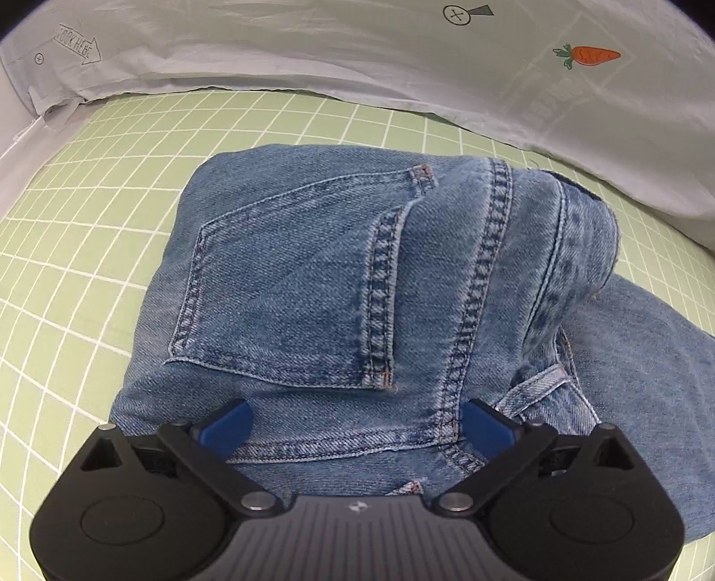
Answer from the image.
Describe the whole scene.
A bunched-up blue denim garment with visible seams and a patch pocket lies on a light green surface with a white grid pattern. Behind it hangs a pale fabric printed with small pictures, including a carrot. Two dark gripper fingers with blue tips reach in from the bottom of the view.
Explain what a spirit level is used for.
A spirit level is used to check whether a surface is perfectly horizontal or vertical.
Is the camera more than 70 mm away from the jeans at 357,277? Reply YES or NO.
YES
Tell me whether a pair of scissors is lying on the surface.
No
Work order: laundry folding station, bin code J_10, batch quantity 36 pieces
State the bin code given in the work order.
J_10
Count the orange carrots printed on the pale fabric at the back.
One
